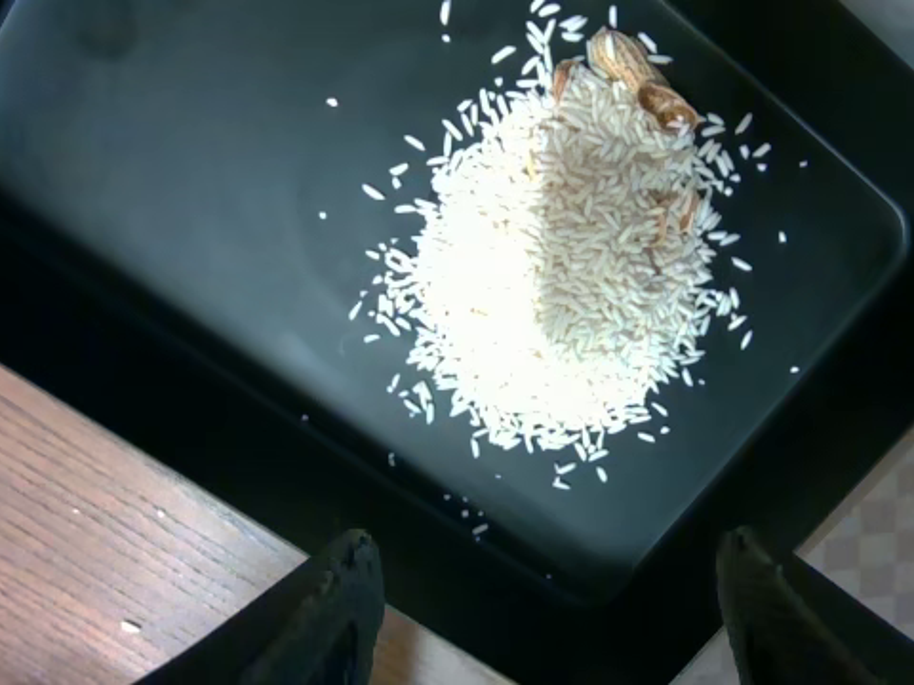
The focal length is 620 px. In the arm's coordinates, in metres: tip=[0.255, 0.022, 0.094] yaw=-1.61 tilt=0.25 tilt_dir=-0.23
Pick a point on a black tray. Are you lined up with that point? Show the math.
Black tray: at (153, 151)
Spot straight below the gripper: (526, 384)
Gap right in the image ≈ -0.109 m
Gap up in the image ≈ 0.070 m
Image right, in the arm's axes = (cos(yaw), sin(yaw)) = (cos(-1.61), sin(-1.61)) = (-0.039, -0.999)
Image up, in the arm's axes = (-sin(yaw), cos(yaw)) = (0.999, -0.039)
Move = gap right × image right + gap up × image up = -0.109 × (-0.039, -0.999) + 0.070 × (0.999, -0.039) = (0.074, 0.106) m
Goal = tip + move = (0.255, 0.022) + (0.074, 0.106) = (0.329, 0.128) m
Distance to move = √(0.074² + 0.106²) = 0.129 m
Lined up (within 0.02 m)? 0.129 ≥ 0.02, so no
